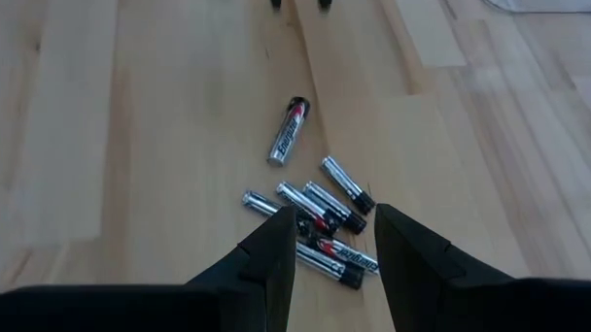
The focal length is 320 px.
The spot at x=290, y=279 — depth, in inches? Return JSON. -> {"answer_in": 3.5}
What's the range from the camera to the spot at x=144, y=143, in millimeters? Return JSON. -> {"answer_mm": 196}
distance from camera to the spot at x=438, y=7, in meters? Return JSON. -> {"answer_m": 0.284}
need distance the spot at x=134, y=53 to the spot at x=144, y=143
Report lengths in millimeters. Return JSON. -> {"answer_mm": 72}
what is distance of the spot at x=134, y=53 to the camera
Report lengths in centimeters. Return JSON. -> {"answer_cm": 22.1}
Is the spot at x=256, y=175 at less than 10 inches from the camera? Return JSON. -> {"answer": true}
